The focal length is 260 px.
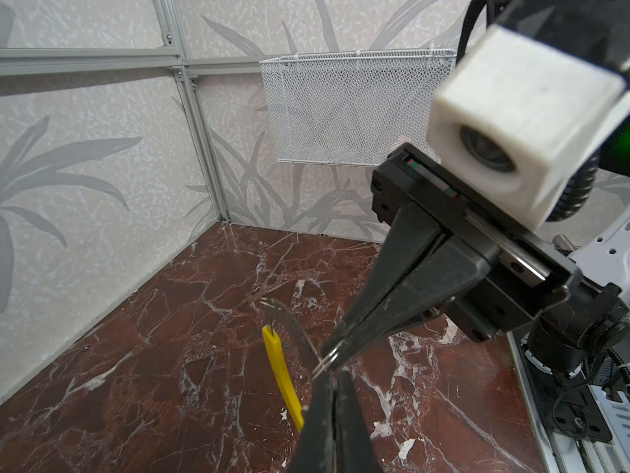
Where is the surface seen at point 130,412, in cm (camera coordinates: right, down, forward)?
(-25.0, 22.5, 38.5)

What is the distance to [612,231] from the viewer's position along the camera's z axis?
0.923ft

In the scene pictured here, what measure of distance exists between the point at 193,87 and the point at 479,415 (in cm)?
83.4

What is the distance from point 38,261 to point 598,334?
799mm

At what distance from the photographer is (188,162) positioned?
73.2 centimetres

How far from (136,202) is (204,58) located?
0.345 m

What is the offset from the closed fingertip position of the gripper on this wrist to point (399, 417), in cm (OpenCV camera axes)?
(10.5, 17.1, 24.6)

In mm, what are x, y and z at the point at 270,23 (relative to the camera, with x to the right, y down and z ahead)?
(-91, -418, 565)

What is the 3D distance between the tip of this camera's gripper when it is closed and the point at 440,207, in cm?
8.7

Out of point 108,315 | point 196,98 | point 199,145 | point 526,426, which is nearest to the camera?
point 526,426

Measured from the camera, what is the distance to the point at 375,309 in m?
0.119

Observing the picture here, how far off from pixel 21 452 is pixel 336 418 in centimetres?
51.0

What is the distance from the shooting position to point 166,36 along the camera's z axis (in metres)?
0.620

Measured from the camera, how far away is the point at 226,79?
2.152ft

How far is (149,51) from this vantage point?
57.0 cm

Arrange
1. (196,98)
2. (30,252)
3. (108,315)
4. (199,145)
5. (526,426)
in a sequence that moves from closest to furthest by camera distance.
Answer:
1. (526,426)
2. (30,252)
3. (108,315)
4. (196,98)
5. (199,145)

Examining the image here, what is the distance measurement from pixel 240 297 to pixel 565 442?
524 mm

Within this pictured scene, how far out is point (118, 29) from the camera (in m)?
0.541

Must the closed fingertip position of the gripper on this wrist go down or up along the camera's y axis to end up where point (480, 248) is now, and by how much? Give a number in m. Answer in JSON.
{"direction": "up", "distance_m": 0.046}

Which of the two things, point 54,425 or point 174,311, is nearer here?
point 54,425

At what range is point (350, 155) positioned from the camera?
59.0 cm

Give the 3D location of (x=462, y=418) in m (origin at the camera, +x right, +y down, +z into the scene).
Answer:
(0.192, 0.221, 0.330)

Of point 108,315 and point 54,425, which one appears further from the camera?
point 108,315

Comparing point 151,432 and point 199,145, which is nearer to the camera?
point 151,432

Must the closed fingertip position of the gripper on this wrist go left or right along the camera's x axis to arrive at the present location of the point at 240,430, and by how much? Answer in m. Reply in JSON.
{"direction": "left", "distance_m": 0.101}

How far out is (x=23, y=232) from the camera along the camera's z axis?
452 millimetres

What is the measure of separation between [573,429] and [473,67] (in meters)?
0.446
